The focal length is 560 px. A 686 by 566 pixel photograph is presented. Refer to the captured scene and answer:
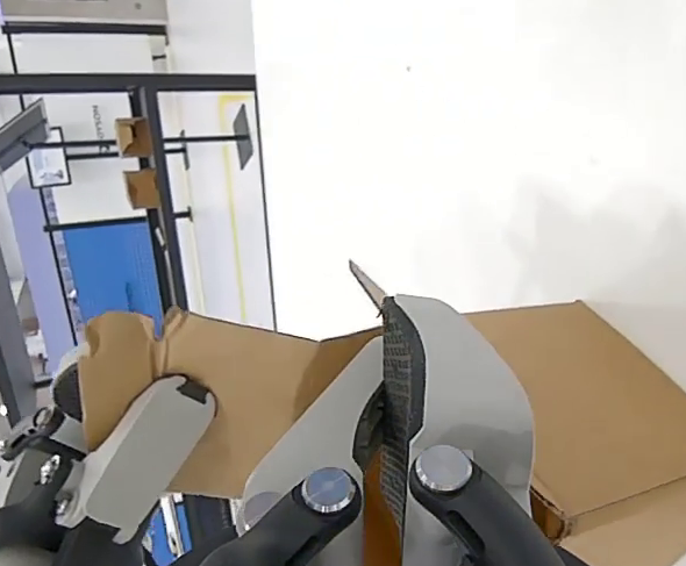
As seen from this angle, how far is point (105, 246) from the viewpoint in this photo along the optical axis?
3.73m

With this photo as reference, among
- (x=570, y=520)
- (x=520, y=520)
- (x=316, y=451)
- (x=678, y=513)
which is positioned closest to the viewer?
(x=520, y=520)

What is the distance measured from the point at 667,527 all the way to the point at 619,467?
3.3 centimetres

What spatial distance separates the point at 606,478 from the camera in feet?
0.43

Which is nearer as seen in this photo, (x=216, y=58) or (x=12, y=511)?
(x=12, y=511)

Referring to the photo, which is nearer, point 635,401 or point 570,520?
point 570,520

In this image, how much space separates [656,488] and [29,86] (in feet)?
4.53

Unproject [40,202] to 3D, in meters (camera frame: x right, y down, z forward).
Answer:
(-1.895, -0.455, 3.660)

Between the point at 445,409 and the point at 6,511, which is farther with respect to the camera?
the point at 6,511

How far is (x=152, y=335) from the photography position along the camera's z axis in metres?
0.17

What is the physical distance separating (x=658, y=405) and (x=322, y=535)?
130 millimetres

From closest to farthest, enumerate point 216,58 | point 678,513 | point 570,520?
point 570,520 → point 678,513 → point 216,58

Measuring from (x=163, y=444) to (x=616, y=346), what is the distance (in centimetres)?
15.1

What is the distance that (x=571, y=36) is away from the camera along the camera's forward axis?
200 millimetres

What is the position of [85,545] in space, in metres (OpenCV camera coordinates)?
(-0.080, 0.080, 0.170)

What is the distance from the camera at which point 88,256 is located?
12.178 feet

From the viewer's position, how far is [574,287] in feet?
0.71

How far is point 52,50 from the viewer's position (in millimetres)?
3818

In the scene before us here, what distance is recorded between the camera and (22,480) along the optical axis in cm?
19.1

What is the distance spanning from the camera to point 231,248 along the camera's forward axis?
3345mm

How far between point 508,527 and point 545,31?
0.20 m

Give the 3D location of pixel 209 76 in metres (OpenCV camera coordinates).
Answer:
(-0.317, -0.448, 1.328)

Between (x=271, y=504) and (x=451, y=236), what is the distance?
22.7 cm
